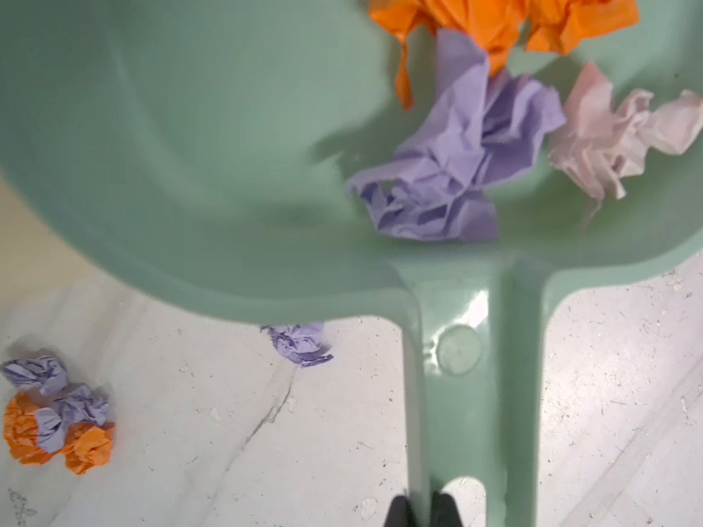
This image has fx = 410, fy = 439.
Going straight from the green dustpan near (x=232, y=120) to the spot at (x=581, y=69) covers eight centimetres.
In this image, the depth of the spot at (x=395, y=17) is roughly nine centimetres.
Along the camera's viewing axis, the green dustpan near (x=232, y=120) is nine centimetres out.
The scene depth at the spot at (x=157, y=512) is thirty-three centimetres.
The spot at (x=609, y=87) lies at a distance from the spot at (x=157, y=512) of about thirty-eight centimetres.
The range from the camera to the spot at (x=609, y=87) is nine centimetres.
